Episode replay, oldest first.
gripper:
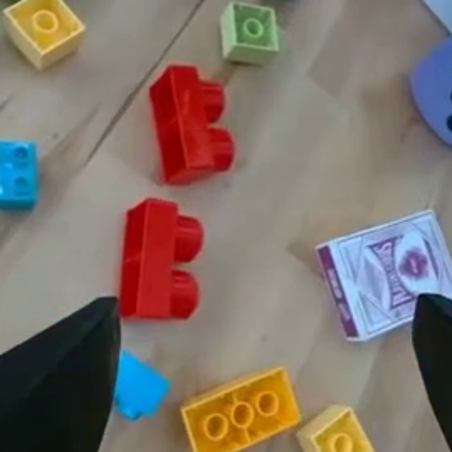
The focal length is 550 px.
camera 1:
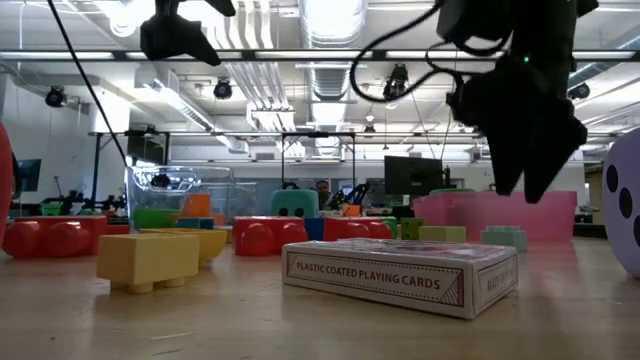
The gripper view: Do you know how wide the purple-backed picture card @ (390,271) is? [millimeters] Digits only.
65
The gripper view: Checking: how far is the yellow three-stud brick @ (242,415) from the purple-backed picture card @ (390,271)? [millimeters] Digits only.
136
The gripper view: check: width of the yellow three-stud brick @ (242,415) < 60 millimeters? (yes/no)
Yes.
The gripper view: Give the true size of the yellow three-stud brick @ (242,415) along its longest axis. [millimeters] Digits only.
64
